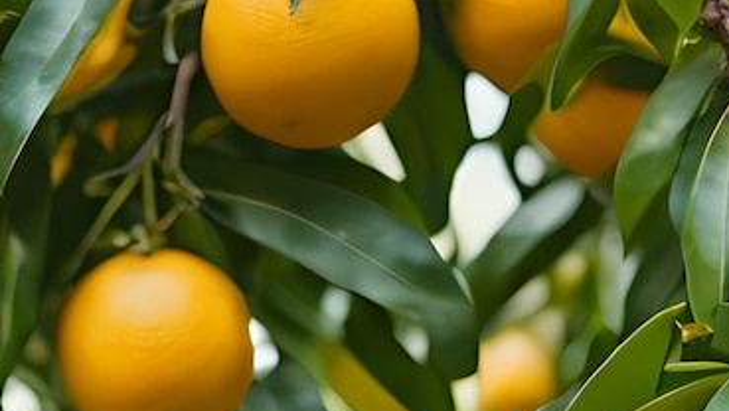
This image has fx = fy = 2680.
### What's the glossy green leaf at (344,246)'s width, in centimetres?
about 4 centimetres

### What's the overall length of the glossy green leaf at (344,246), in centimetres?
about 13 centimetres

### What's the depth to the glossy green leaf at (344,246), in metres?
about 1.04 metres

